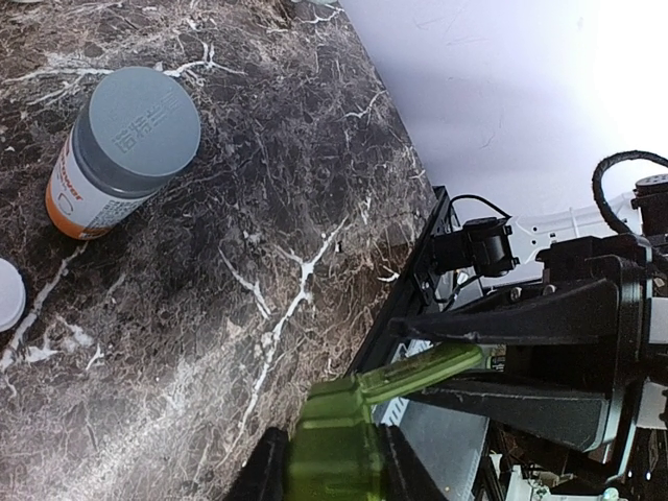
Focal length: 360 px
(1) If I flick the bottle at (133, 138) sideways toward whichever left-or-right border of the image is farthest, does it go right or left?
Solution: Right
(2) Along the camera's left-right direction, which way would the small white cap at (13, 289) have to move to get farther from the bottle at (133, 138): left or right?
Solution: Left
